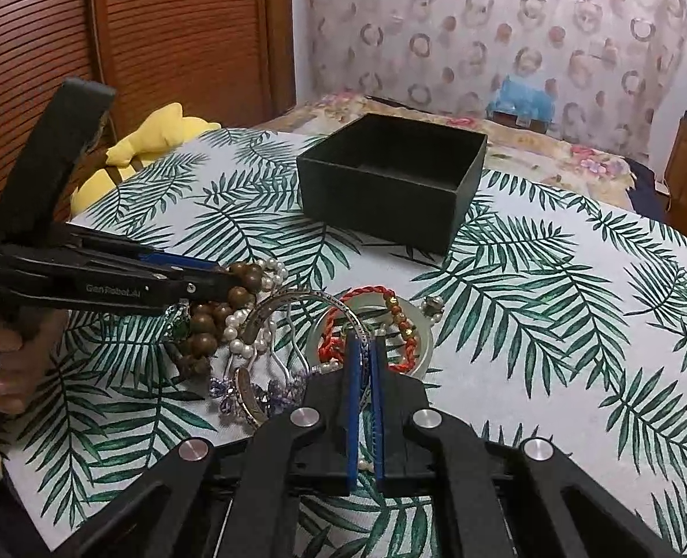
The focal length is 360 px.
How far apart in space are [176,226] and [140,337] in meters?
0.132

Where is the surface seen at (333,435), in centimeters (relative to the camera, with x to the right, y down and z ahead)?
(-0.3, 3.7, 7.9)

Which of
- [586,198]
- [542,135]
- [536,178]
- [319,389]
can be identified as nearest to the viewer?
[319,389]

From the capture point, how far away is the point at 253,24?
1084 millimetres

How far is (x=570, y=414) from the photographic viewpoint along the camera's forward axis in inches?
6.23

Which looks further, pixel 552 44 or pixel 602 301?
pixel 552 44

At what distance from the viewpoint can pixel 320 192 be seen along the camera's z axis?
0.275 m

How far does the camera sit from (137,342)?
0.212 m

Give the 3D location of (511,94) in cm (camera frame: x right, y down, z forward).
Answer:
(93.7, -103.7, 165.0)

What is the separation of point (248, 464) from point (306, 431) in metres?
0.016

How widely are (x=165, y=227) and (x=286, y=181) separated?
13.2 cm

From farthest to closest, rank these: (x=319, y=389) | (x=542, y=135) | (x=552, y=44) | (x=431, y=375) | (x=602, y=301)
(x=552, y=44)
(x=542, y=135)
(x=602, y=301)
(x=431, y=375)
(x=319, y=389)

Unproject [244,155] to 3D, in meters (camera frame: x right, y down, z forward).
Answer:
(-0.126, -0.153, 0.418)

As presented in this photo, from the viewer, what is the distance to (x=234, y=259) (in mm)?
270

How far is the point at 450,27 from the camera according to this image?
5.192 ft

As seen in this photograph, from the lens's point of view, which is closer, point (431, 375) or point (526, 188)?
point (431, 375)

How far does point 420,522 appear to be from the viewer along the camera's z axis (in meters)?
0.131

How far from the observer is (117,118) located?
786 mm

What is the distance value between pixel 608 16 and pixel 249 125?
6.355 ft

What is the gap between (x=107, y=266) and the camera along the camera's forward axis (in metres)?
0.133

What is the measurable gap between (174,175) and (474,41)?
193.8 cm

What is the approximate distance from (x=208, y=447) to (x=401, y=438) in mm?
44

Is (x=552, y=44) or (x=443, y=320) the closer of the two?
(x=443, y=320)
